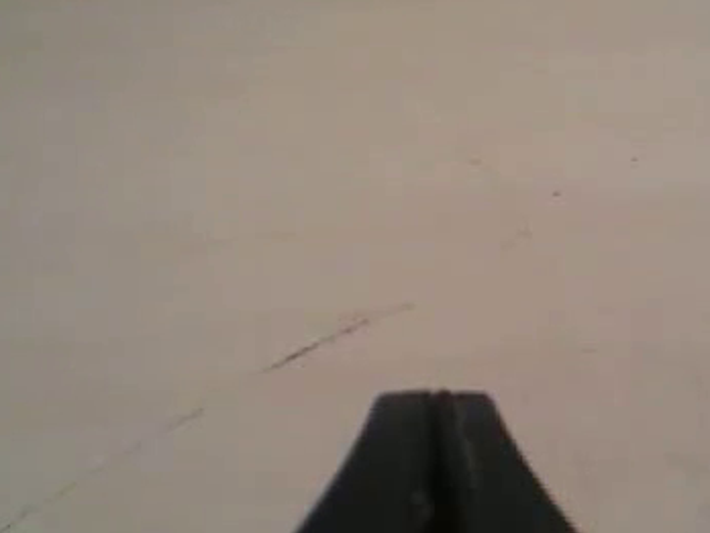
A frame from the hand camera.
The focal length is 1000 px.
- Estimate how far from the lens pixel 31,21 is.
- 62.9 cm.
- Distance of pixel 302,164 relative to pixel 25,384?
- 17.2 cm.
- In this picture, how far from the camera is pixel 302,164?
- 49.0 cm.
